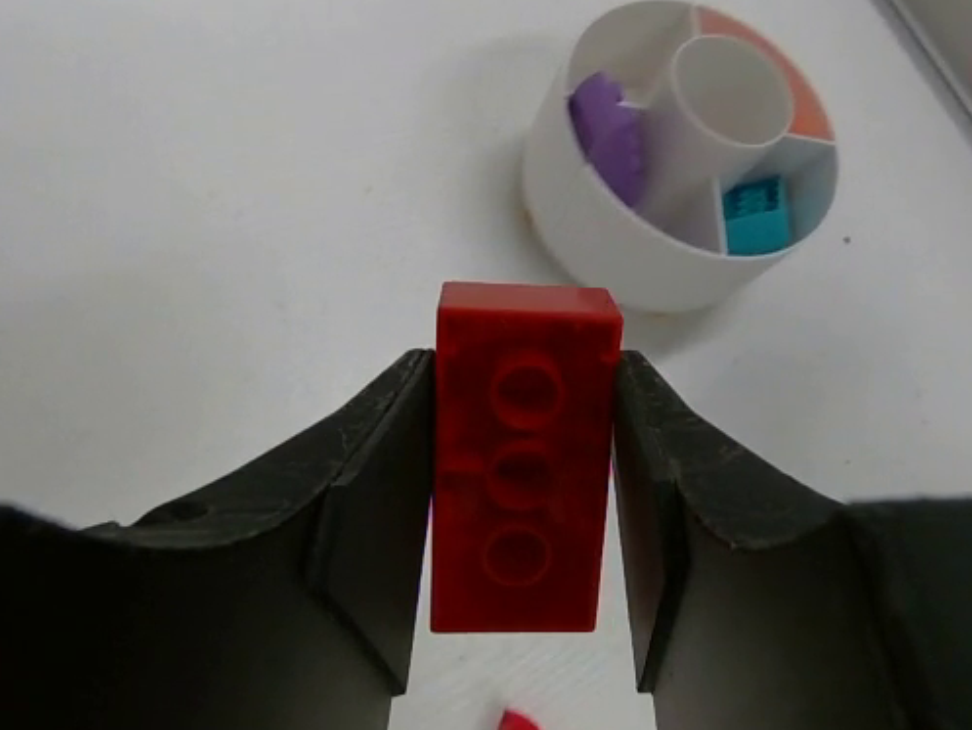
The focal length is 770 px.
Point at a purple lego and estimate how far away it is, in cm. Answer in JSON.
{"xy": [605, 120], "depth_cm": 32.5}
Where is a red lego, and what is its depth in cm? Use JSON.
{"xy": [527, 351], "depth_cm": 13.1}
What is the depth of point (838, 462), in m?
0.425
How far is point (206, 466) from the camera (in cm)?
32.7
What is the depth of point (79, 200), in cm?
35.4
